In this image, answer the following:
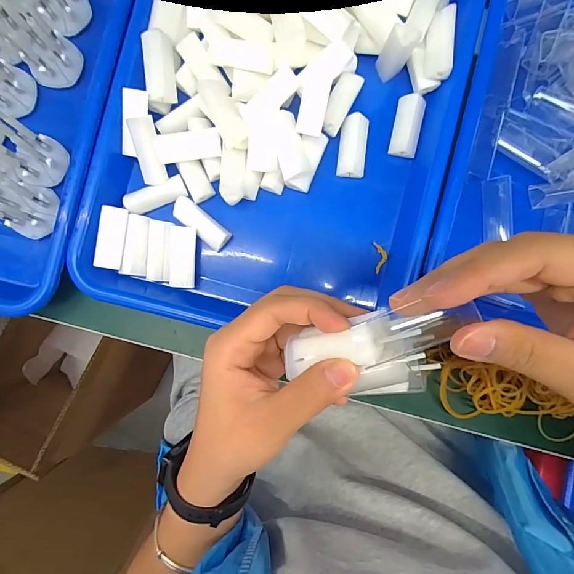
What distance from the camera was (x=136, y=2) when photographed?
26.6cm

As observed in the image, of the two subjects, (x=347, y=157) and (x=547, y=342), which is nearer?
(x=547, y=342)

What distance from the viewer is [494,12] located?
10.94 inches

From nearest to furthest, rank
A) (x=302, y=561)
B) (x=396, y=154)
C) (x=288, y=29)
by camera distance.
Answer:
(x=302, y=561) → (x=288, y=29) → (x=396, y=154)

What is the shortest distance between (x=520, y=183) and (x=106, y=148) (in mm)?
318

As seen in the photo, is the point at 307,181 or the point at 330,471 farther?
the point at 330,471

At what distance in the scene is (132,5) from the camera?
10.51 inches

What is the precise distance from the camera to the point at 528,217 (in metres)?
0.298

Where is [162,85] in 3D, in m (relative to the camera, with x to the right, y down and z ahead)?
(-0.090, -0.146, 0.268)

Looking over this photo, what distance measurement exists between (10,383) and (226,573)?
2.286 feet

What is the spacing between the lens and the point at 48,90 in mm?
287

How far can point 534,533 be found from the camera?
23.3cm

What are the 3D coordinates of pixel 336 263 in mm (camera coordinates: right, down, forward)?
(39, -19, 293)

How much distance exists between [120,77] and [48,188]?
0.098 m

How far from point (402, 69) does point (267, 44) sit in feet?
0.368

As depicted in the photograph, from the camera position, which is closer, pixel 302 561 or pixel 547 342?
pixel 547 342

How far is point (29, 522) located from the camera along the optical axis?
590mm

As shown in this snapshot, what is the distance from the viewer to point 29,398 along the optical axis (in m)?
0.773

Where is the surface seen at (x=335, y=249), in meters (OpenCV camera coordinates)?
(0.039, -0.030, 0.293)

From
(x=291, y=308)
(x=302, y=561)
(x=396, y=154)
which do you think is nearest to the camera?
(x=291, y=308)

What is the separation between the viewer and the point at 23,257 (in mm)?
285

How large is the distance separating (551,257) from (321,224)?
0.177 m

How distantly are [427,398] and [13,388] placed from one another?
0.785 metres
